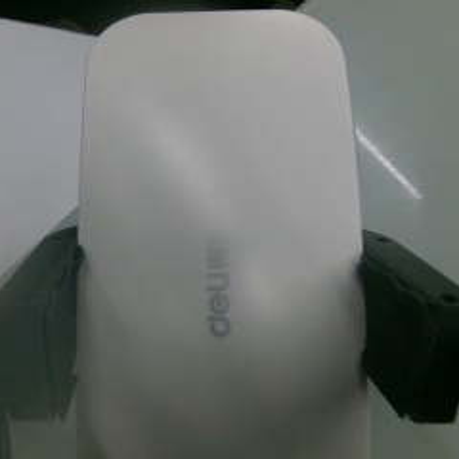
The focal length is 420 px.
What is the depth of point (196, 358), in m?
0.084
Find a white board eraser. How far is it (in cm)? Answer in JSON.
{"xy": [222, 316], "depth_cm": 8.5}
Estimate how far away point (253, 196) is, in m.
0.089
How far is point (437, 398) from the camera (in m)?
0.071
